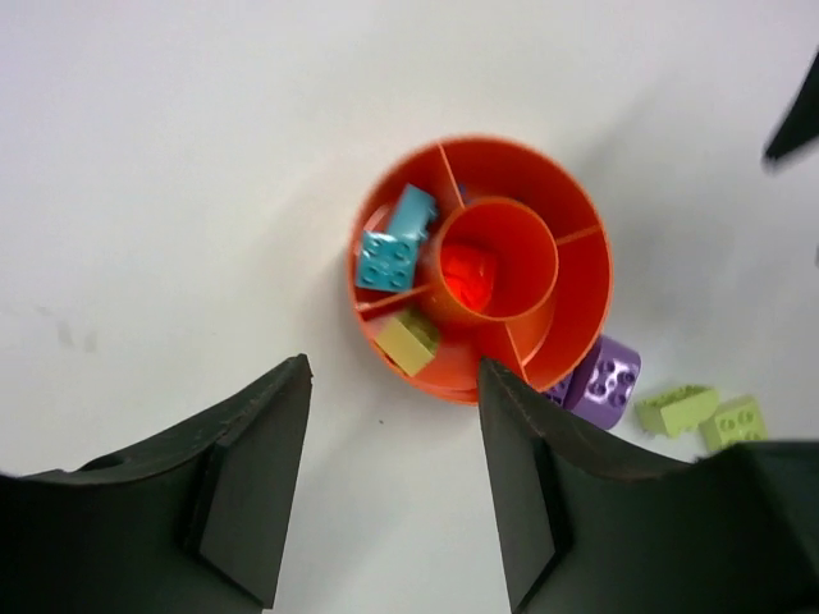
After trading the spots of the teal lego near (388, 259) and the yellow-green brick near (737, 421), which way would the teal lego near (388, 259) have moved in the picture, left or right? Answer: right
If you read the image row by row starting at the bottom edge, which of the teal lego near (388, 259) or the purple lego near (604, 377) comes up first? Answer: the purple lego
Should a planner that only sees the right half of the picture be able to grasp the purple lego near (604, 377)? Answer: yes
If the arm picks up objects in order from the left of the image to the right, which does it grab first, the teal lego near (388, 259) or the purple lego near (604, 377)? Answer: the teal lego
